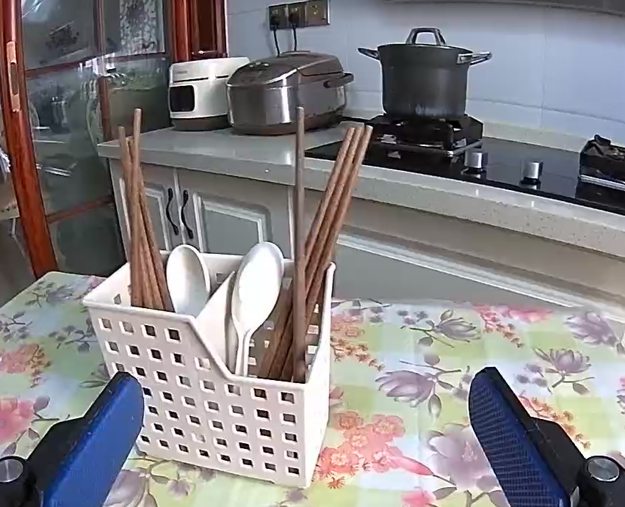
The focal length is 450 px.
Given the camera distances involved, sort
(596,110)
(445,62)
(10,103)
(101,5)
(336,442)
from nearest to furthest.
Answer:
(336,442)
(445,62)
(596,110)
(10,103)
(101,5)

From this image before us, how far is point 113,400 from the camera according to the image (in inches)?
3.97

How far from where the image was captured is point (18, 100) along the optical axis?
44.47 inches

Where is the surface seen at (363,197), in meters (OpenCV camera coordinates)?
(0.087, -0.095, 0.759)

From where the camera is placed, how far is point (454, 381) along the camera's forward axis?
409 millimetres

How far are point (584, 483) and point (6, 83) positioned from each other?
153.2 cm

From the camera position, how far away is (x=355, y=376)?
42.6 centimetres

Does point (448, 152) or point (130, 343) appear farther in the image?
point (448, 152)

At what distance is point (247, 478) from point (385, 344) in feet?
0.711

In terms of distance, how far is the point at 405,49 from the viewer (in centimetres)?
85.1

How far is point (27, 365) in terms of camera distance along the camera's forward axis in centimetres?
42.7

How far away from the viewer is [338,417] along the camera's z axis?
373 mm

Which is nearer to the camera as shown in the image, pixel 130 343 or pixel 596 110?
pixel 130 343

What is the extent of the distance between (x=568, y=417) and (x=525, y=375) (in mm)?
71

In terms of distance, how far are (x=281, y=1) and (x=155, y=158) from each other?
758mm

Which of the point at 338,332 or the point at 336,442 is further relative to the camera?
the point at 338,332

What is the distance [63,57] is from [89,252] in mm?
721

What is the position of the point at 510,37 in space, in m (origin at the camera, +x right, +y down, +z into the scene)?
(0.522, -0.570, 1.014)

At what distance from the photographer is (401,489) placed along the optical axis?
299mm

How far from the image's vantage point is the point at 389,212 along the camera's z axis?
76.5cm

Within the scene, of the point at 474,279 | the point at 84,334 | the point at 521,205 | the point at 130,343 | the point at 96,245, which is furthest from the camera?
the point at 96,245

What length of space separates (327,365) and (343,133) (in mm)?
901

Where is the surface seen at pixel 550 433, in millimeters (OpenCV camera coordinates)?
(53, 40, 85)
